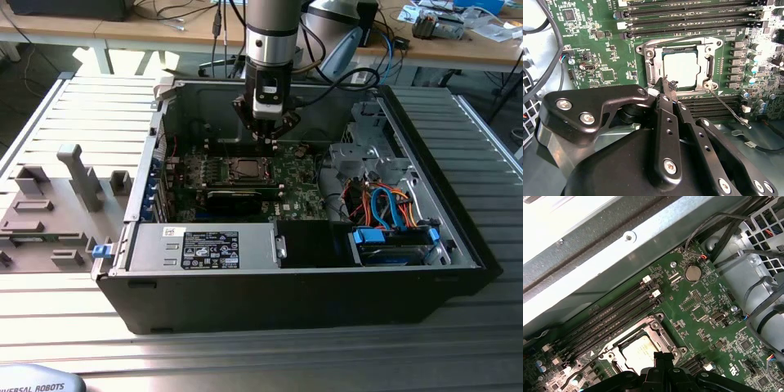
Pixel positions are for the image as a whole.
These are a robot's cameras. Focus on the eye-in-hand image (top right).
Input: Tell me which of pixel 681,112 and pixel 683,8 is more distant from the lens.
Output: Pixel 683,8.
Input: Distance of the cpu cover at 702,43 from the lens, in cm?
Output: About 18.8 cm.
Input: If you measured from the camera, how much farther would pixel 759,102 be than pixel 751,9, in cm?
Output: About 5.3 cm.
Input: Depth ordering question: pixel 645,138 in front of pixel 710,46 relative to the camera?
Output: Yes.
